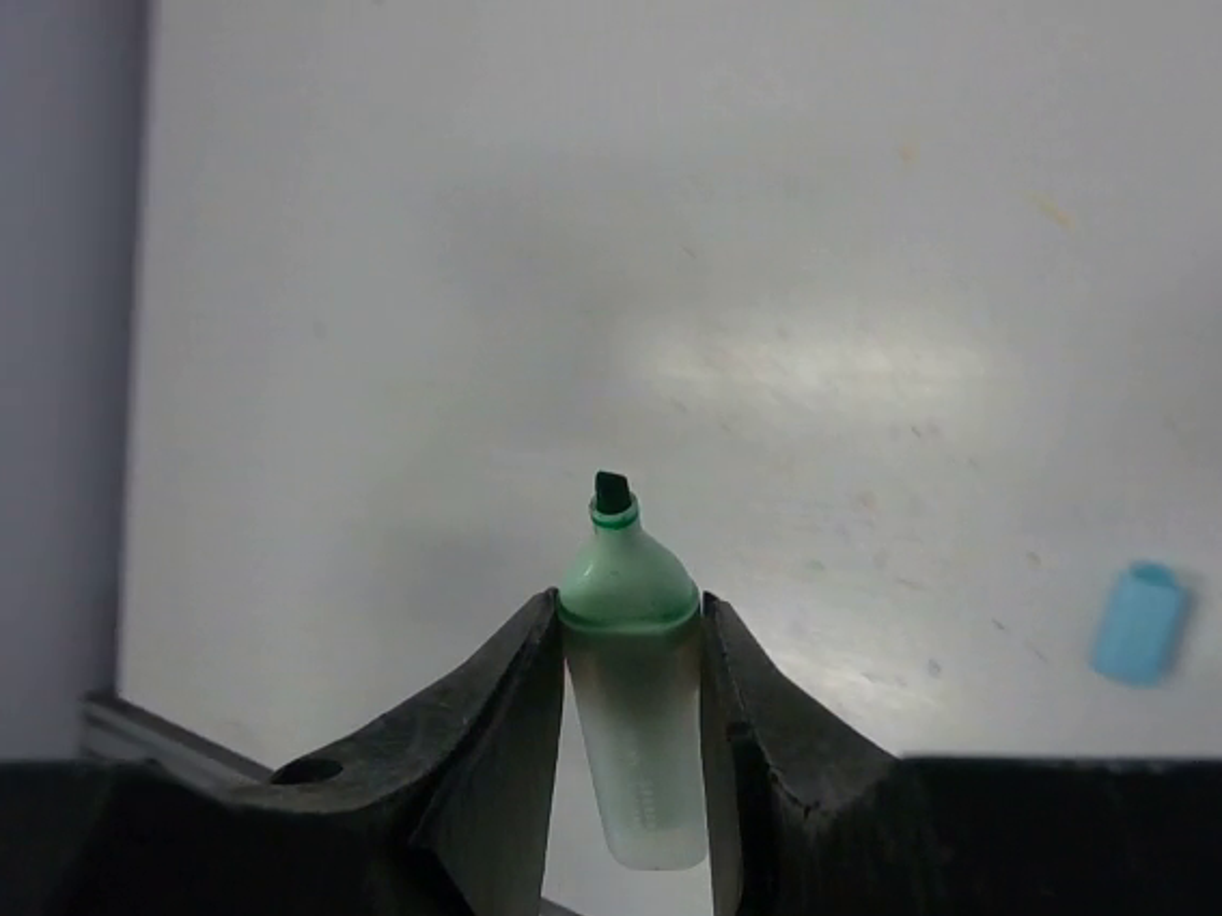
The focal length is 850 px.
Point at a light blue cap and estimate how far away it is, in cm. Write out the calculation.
Pixel: (1149, 602)
Edges: (1124, 683), (1160, 565)
Size in the image = √((1160 - 1124)² + (683 - 565)²) = 123 px
Real size ≈ 4.7 cm
Distance = focal length · real size / size in the image = 850 · 4.7 / 123 = 32.5 cm
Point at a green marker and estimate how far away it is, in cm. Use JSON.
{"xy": [628, 593], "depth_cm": 13.1}
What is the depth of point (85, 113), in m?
0.651
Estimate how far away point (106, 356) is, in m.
0.688
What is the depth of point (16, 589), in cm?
65.7
